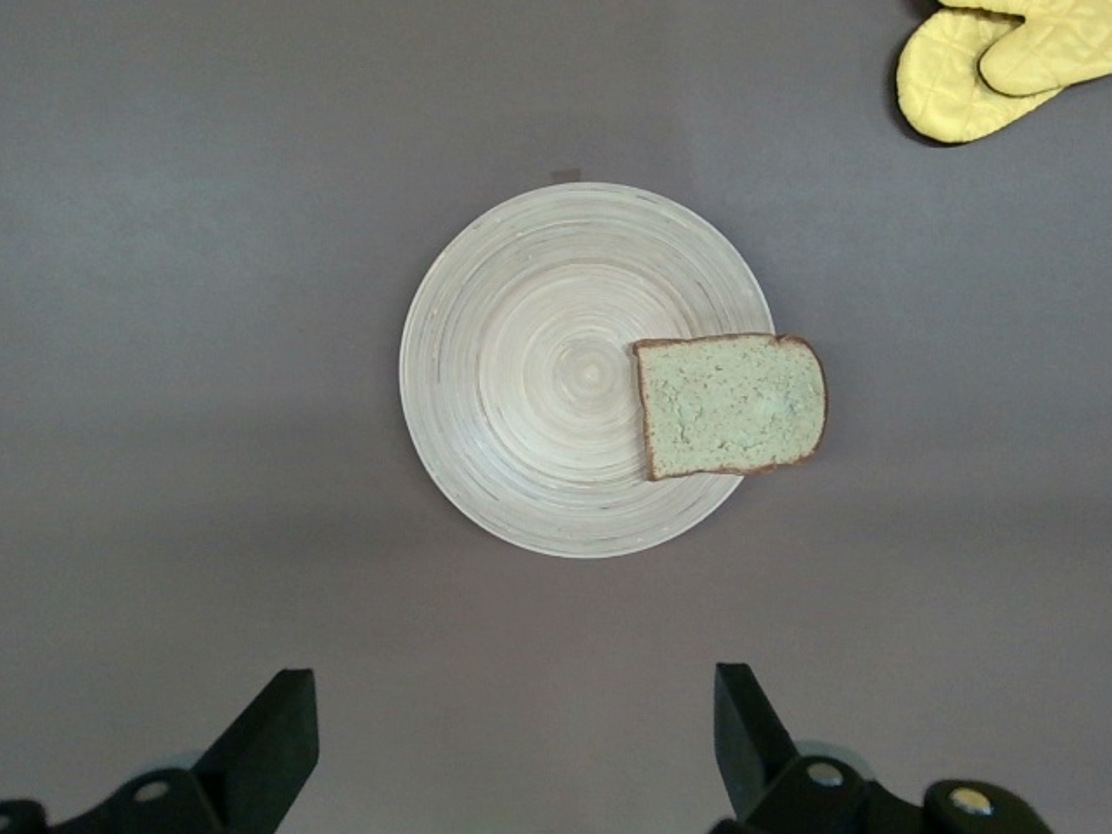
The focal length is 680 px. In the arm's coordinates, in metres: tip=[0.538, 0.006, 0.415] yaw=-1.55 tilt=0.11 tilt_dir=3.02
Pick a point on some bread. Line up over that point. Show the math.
Bread: pixel (735, 403)
Where the gripper would land: (556, 403)
Gap right in the image ≈ 0.141 m
Gap up in the image ≈ 0.004 m
Image right, in the arm's axes = (cos(yaw), sin(yaw)) = (cos(-1.55), sin(-1.55)) = (0.021, -1.000)
Image up, in the arm's axes = (-sin(yaw), cos(yaw)) = (1.000, 0.021)
Move = gap right × image right + gap up × image up = 0.141 × (0.021, -1.000) + 0.004 × (1.000, 0.021) = (0.007, -0.141) m
Goal = tip + move = (0.538, 0.006) + (0.007, -0.141) = (0.545, -0.135) m
Distance to move = √(0.007² + (-0.141)²) = 0.141 m
Lined up before moving (within 0.02 m)? 0.141 ≥ 0.02, so no
